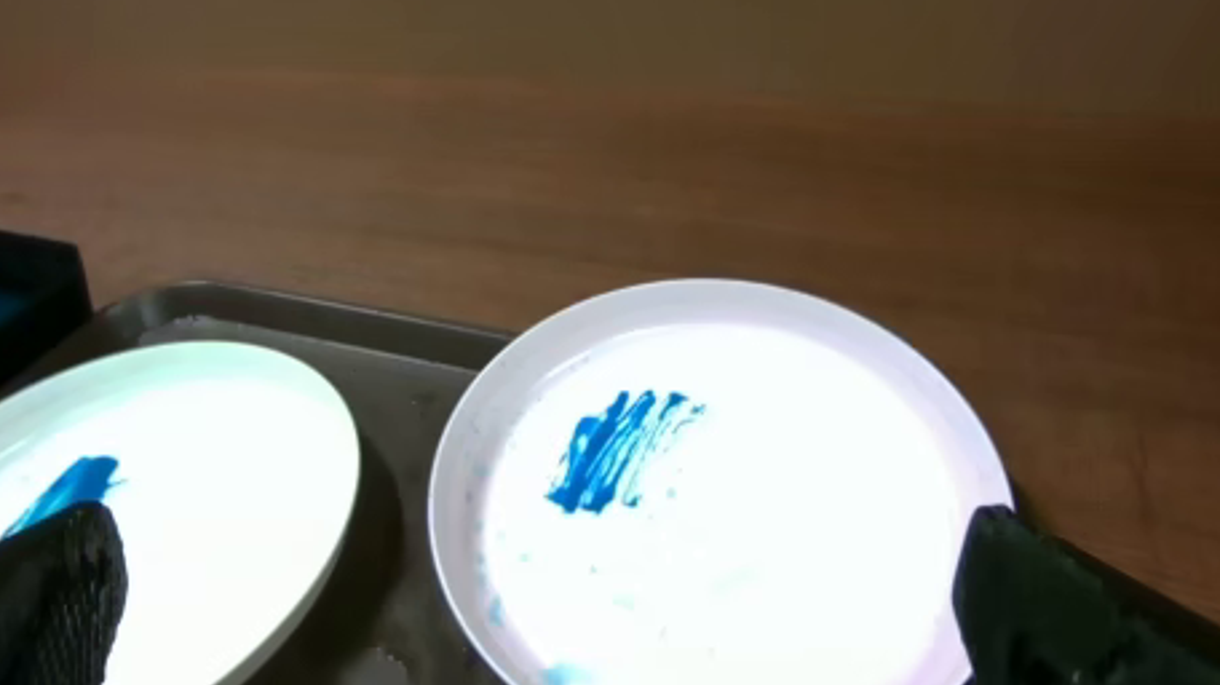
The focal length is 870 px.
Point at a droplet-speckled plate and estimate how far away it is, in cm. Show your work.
Location: (718, 472)
Edge pixels: (432, 496), (1009, 496)
Span in the image = 1009 - 432 = 577 px
Actual span ≈ 18.5 cm
Distance from the camera = focal length × actual span / span in the image = 870 × 18.5 / 577 = 27.9 cm
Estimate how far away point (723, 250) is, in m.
0.45
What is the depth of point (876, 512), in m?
0.28
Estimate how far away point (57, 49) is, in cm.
82.1
